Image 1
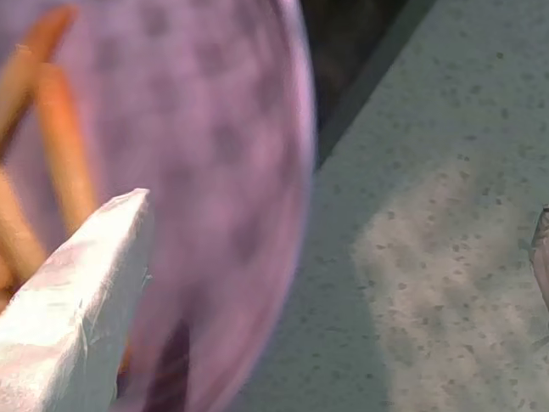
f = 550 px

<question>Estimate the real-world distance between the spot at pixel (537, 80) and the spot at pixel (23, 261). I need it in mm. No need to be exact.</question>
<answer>approx 183 millimeters</answer>
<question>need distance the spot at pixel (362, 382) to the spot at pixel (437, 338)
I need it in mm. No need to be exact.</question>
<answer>Roughly 38 millimeters in a straight line.</answer>
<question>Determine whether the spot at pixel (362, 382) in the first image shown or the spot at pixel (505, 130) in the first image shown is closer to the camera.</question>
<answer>The nearer one is the spot at pixel (505, 130) in the first image shown.</answer>
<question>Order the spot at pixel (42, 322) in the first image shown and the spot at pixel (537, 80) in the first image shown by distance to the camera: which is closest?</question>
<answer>the spot at pixel (42, 322) in the first image shown</answer>
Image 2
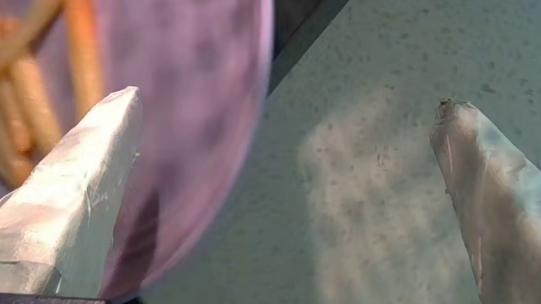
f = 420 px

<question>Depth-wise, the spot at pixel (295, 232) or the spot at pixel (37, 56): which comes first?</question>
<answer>The nearer one is the spot at pixel (37, 56).</answer>
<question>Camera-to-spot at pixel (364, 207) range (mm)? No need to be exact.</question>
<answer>About 216 millimeters from the camera.</answer>
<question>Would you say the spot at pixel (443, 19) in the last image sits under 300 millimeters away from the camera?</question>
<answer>yep</answer>
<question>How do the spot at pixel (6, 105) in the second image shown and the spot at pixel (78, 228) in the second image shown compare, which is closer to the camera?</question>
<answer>The spot at pixel (78, 228) in the second image shown is the nearer one.</answer>
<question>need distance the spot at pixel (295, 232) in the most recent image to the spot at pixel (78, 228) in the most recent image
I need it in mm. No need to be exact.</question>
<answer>About 163 millimeters, straight-line.</answer>
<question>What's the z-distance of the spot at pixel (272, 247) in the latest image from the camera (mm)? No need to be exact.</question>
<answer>Roughly 236 millimeters.</answer>
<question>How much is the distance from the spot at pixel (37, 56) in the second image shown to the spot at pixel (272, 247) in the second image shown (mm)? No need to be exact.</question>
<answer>Roughly 152 millimeters in a straight line.</answer>
